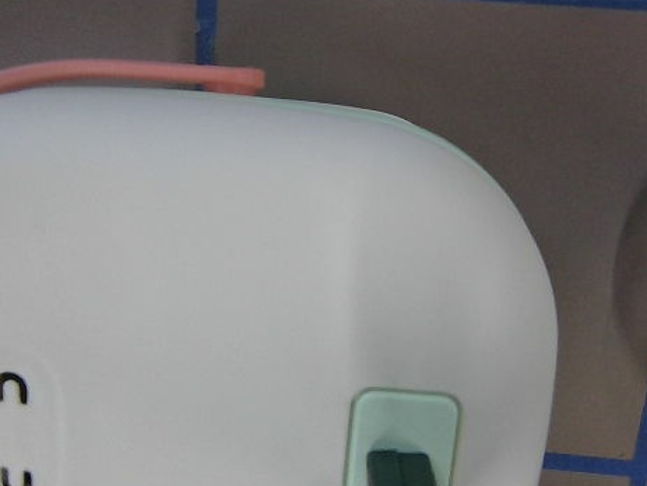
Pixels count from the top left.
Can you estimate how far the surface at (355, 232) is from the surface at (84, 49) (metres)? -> 0.236
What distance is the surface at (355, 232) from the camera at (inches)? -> 5.8
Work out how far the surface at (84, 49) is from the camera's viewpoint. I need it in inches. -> 12.8
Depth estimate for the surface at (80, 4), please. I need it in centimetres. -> 32.1
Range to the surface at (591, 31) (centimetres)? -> 29.9
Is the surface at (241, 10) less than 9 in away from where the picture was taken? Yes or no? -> no
